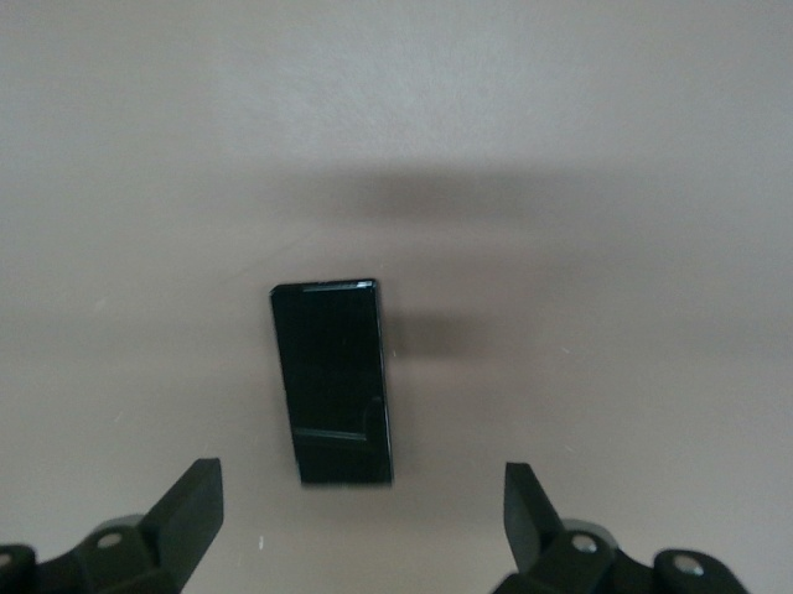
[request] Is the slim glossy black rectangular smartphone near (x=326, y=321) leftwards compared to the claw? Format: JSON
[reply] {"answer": true}
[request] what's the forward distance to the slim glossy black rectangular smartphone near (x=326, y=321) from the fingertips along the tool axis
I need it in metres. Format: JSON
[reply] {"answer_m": 0.156}
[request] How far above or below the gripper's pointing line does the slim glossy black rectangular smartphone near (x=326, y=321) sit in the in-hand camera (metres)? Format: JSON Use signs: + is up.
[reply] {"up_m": 0.027}
